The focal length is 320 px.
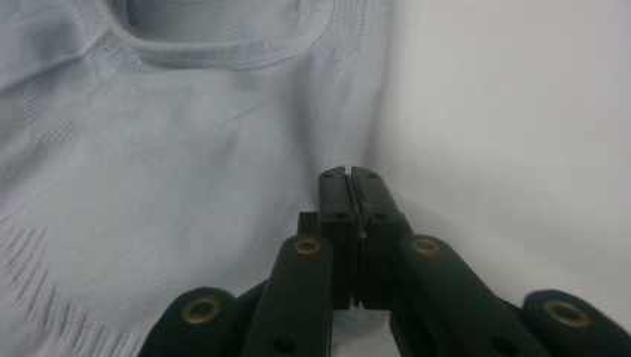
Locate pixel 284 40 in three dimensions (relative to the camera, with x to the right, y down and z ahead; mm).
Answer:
(-16, -75, 176)

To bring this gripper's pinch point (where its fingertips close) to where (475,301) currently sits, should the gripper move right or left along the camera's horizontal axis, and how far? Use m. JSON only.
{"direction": "right", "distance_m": 0.019}

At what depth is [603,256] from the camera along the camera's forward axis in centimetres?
12.9

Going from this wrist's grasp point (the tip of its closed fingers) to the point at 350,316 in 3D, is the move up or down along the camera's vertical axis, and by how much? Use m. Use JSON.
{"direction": "down", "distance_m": 0.038}

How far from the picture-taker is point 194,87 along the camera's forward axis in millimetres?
175

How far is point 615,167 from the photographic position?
0.471 feet

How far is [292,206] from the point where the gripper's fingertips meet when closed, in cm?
3.0

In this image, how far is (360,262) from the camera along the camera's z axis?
8.0 centimetres

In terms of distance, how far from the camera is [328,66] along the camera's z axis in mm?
170

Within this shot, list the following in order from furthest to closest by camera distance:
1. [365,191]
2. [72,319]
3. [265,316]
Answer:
1. [72,319]
2. [365,191]
3. [265,316]

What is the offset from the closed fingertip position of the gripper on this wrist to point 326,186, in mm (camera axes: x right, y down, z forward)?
(-5, -4, -14)

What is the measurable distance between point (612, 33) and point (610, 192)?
0.097m

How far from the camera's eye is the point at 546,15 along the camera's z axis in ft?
0.601

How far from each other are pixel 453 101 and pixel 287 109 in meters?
0.084

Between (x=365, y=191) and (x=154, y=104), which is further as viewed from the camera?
(x=154, y=104)

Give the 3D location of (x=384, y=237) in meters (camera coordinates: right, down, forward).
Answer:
(0.017, 0.014, 0.079)

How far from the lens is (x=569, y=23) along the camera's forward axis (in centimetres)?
18.0

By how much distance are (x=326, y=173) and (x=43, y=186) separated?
0.489ft

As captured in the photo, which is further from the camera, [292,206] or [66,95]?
[66,95]

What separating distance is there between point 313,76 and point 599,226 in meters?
0.145

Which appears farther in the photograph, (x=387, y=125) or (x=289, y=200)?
(x=387, y=125)

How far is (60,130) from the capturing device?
17.3 cm

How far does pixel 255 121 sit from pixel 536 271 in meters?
0.140

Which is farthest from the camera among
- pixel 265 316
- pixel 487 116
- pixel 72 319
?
pixel 487 116

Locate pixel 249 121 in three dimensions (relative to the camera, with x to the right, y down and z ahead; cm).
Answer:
(-3.3, -2.8, 16.2)

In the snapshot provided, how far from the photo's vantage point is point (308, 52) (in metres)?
0.174

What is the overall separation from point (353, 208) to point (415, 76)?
0.376 feet
